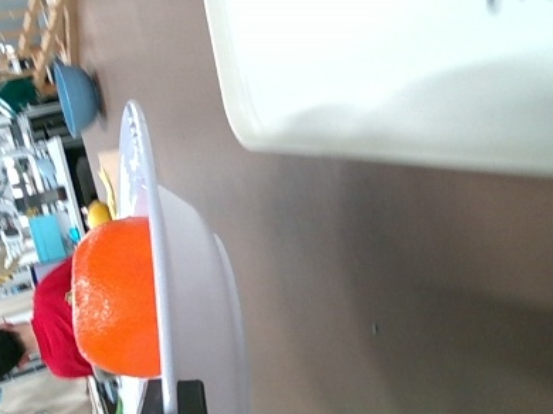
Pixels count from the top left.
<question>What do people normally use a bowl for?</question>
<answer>A bowl is normally used to hold or serve food.</answer>
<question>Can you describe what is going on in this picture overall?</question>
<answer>The view is turned on its side and shows a brown tabletop with a pale bowl holding a bright orange fruit, next to part of a white tray or bin. A person in a red top and a cluttered room with a blue container are in the background.</answer>
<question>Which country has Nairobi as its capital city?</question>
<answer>Kenya</answer>
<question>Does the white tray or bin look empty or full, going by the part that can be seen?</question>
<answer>It looks mostly empty</answer>
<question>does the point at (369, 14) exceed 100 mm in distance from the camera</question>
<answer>yes</answer>
